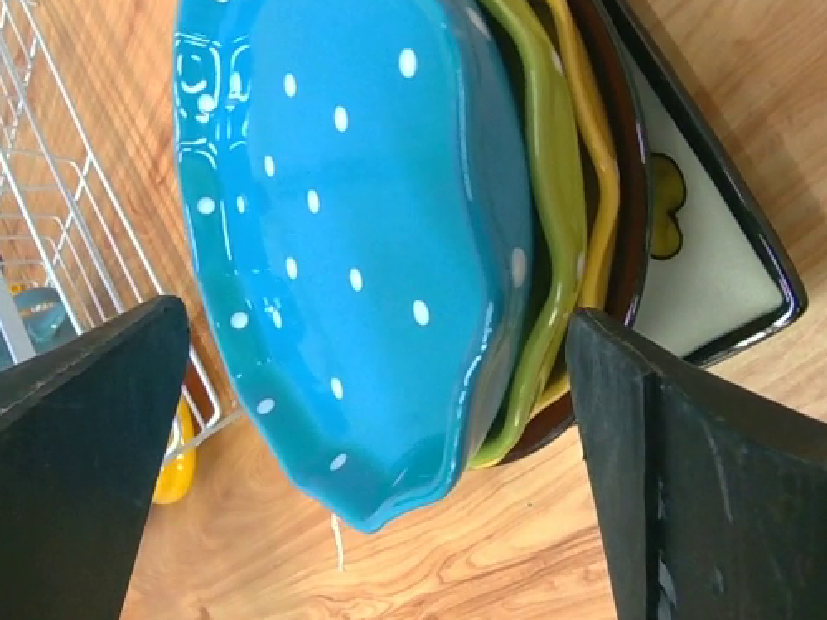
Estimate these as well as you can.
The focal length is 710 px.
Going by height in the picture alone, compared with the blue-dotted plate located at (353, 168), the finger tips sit lower.
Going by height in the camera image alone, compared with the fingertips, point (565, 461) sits lower.
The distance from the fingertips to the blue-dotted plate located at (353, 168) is 2.5 inches.
